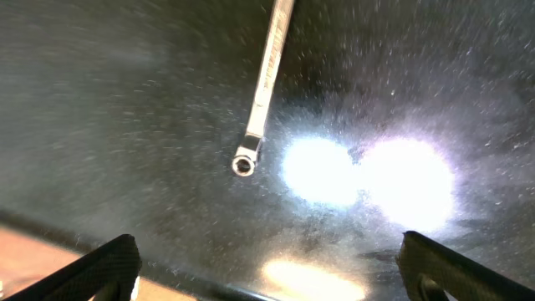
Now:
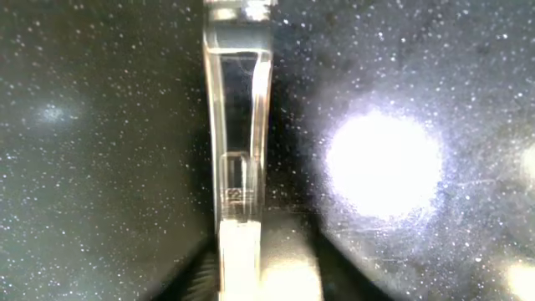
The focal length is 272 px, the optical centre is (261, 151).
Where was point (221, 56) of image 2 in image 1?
out of view
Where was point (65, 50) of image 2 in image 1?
out of view
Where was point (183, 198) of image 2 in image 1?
[255, 27]
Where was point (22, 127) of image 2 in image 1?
out of view
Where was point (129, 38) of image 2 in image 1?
out of view
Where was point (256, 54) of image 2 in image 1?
out of view
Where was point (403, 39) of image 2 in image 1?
out of view
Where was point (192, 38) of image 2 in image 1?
out of view
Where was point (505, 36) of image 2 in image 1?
out of view
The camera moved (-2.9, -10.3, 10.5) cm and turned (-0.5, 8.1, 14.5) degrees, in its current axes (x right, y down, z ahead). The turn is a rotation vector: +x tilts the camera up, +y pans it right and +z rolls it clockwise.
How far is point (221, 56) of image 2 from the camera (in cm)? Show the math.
Same point in image 1: out of view, so can't triangulate
Depth by eye ≈ 7.9 cm
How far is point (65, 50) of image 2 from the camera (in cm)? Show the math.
Same point in image 1: out of view, so can't triangulate
Depth by eye ≈ 8.1 cm
